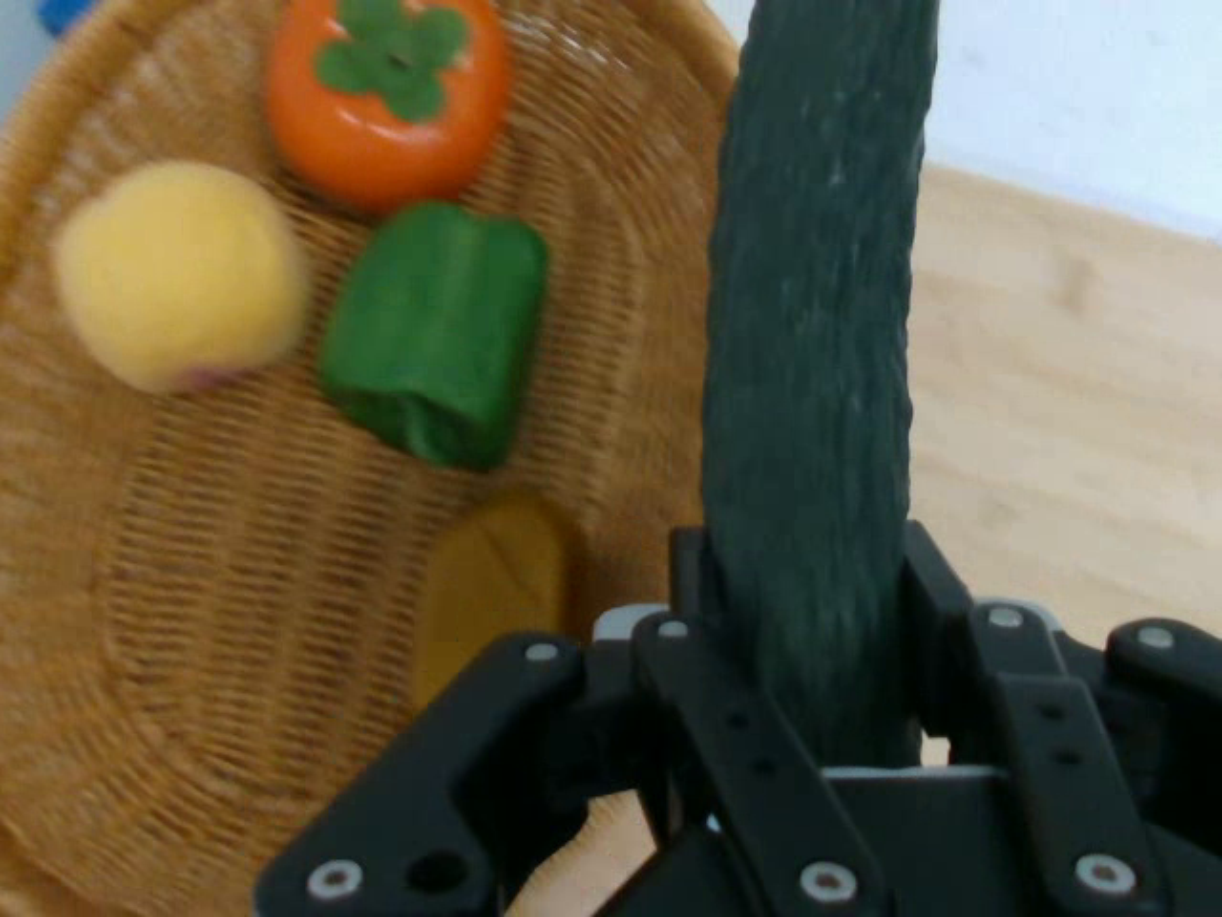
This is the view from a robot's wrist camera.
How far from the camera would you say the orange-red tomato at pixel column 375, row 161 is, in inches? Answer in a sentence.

From where the picture was taken, the orange-red tomato at pixel column 375, row 161 is about 15.6 inches away.

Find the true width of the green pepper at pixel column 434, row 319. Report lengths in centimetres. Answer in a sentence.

The green pepper at pixel column 434, row 319 is approximately 6.4 centimetres in width.

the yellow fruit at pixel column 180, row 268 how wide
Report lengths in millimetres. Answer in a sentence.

The real width of the yellow fruit at pixel column 180, row 268 is roughly 74 millimetres.

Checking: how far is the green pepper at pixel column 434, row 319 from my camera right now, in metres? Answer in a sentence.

The green pepper at pixel column 434, row 319 sits 0.370 metres from the camera.

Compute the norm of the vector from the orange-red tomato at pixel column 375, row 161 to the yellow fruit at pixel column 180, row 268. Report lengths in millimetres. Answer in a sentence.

A straight line from the orange-red tomato at pixel column 375, row 161 to the yellow fruit at pixel column 180, row 268 would be 76 millimetres long.

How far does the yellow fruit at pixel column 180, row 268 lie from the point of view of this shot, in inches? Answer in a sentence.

The z-distance from the camera to the yellow fruit at pixel column 180, row 268 is 14.3 inches.

